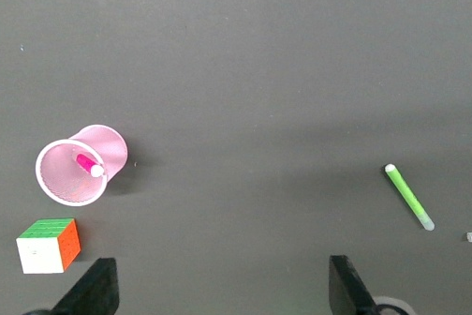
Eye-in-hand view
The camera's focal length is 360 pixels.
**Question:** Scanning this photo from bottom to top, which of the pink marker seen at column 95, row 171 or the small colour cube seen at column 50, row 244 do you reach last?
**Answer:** the pink marker

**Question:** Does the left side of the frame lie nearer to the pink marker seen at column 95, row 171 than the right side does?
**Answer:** yes

